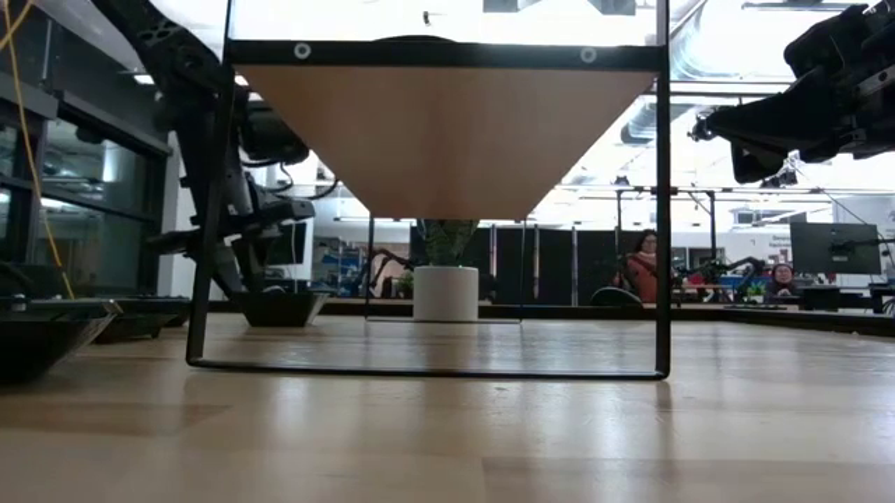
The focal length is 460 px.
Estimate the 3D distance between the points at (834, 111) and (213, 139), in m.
0.550
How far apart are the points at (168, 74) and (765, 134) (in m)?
0.548
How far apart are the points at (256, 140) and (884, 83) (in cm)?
54.0
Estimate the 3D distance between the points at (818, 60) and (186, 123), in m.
0.587
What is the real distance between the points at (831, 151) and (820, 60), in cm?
7.8
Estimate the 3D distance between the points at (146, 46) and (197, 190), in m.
0.147
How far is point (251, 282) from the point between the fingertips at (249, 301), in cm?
2.8
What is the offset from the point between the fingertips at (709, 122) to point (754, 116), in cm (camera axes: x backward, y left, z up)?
1.4, -2.8, 0.1
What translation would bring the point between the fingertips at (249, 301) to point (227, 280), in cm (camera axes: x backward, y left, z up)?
0.9, 2.0, 2.4
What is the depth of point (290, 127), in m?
0.518
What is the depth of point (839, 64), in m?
0.367
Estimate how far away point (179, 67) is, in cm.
45.5
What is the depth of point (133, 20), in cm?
45.4
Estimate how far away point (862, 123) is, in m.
0.353
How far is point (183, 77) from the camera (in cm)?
46.5
